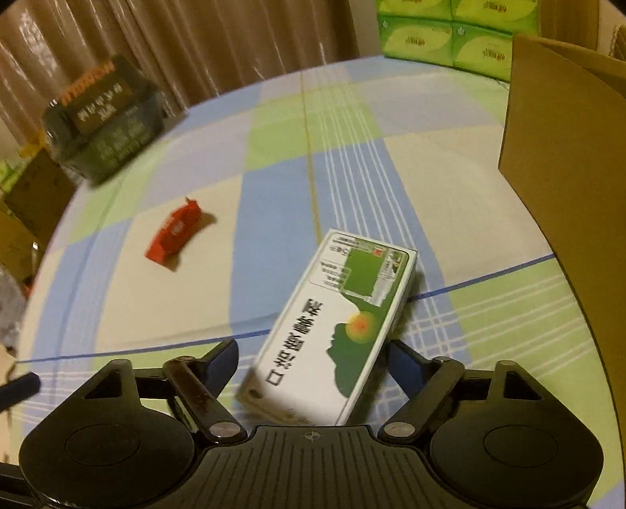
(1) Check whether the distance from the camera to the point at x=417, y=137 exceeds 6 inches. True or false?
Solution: True
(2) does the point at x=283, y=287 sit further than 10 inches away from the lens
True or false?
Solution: False
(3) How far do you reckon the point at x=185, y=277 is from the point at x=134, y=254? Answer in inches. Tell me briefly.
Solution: Close to 3.4 inches.
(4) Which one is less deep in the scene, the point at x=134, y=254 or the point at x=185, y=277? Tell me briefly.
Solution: The point at x=185, y=277, I think.
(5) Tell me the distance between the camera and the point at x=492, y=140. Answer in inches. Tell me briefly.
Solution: 9.8 inches.
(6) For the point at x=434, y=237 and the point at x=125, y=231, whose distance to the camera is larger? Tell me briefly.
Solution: The point at x=125, y=231.
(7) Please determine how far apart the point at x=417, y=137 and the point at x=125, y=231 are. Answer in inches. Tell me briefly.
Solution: ~13.0 inches
